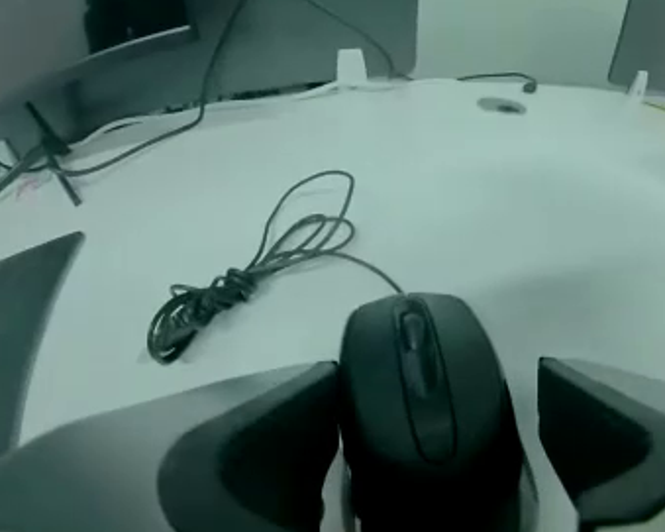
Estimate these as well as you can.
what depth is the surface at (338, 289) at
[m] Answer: 0.164 meters
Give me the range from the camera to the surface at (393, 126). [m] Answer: 0.287 meters
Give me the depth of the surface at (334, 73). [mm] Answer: 364 millimeters
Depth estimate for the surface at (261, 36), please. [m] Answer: 0.324 meters
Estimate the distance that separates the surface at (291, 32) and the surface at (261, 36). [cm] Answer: 3.8 centimeters
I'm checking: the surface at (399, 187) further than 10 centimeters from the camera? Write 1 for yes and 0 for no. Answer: 1
